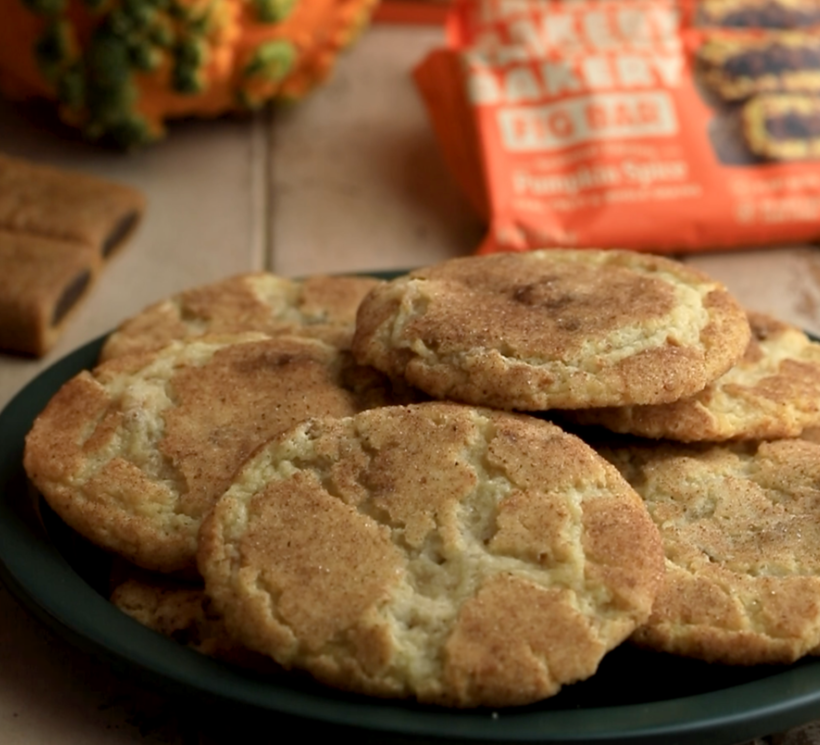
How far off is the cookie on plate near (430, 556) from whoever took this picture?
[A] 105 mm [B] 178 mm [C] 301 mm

[C]

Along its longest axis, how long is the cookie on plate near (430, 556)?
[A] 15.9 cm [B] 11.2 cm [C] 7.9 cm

[C]

